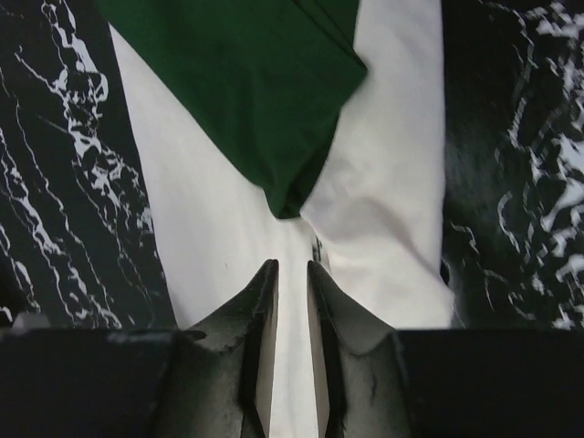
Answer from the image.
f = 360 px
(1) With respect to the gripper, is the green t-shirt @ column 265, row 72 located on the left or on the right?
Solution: left
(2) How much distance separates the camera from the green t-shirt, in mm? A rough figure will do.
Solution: around 227 mm
